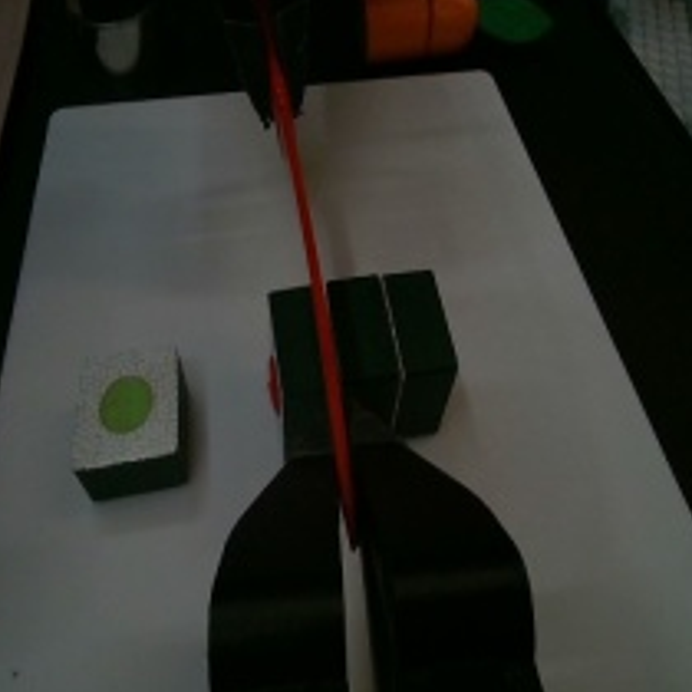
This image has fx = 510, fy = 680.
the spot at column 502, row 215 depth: 27.4 cm
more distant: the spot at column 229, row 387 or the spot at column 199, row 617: the spot at column 229, row 387
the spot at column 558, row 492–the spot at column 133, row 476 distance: 16.3 cm
